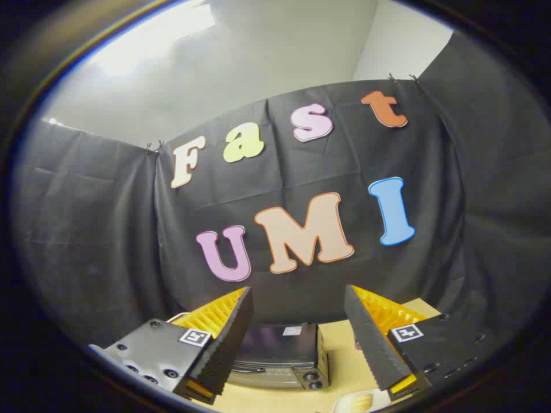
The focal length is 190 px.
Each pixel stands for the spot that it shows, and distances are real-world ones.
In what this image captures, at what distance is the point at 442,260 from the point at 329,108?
1008 millimetres

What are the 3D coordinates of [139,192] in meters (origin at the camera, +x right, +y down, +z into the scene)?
(-0.834, -0.107, 0.919)

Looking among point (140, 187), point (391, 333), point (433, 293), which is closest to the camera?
point (391, 333)

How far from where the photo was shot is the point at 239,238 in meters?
0.814

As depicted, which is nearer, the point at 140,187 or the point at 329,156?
the point at 329,156

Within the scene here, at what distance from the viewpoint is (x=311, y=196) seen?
741mm

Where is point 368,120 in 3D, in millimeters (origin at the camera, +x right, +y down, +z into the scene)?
(419, -474, 721)

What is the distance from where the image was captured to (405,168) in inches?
25.54

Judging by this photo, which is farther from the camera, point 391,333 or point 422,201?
point 422,201

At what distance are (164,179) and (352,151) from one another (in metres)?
1.067

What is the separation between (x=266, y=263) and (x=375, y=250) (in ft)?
1.505

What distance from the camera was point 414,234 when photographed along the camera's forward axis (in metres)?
0.613

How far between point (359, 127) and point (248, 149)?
0.535 meters

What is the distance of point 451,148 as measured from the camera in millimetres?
582

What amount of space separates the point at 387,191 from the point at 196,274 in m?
1.025

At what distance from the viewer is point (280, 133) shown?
2.738 feet

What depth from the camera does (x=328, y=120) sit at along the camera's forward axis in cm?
78.1

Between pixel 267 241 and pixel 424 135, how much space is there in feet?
3.104

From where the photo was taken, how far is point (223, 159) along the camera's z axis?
35.90 inches

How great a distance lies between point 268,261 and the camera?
768 millimetres

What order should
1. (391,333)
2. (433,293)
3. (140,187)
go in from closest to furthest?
1. (391,333)
2. (433,293)
3. (140,187)

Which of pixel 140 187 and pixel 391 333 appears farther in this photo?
pixel 140 187

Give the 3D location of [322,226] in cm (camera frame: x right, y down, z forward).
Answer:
(18.3, 9.1, 70.9)
